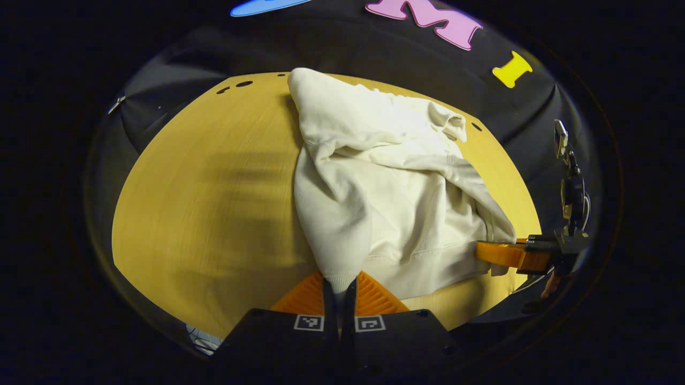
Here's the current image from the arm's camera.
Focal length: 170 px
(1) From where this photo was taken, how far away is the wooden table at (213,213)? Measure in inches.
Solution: 6 inches
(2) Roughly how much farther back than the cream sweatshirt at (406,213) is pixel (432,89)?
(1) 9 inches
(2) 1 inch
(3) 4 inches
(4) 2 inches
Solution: 1
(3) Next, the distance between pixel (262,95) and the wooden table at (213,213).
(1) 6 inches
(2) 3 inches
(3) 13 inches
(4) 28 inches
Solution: 3
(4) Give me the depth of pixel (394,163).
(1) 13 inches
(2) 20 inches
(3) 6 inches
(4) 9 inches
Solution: 4
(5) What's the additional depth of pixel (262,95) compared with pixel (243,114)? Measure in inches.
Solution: 2 inches
